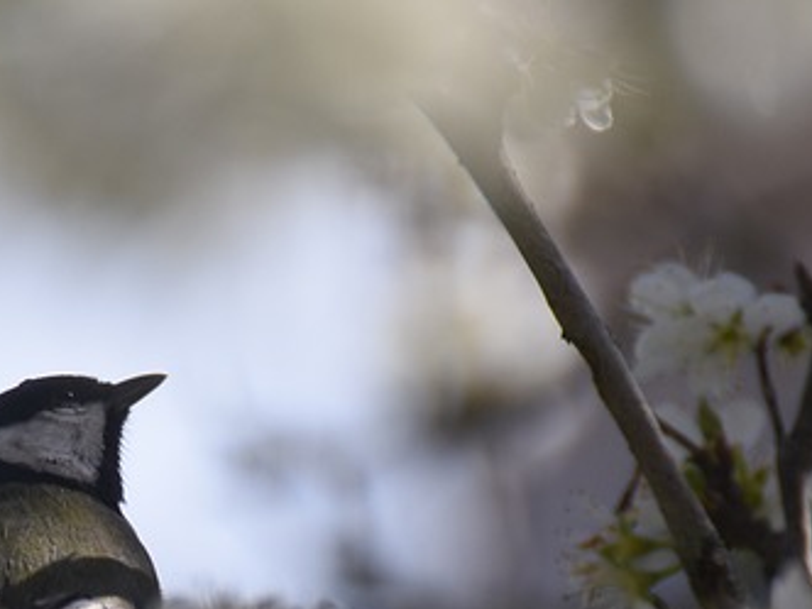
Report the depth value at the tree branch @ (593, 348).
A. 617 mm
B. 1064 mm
A.
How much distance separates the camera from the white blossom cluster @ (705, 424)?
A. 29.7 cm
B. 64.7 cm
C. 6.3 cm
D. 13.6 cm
B.
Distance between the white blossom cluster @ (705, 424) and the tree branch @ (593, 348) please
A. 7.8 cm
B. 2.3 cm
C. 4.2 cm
C.
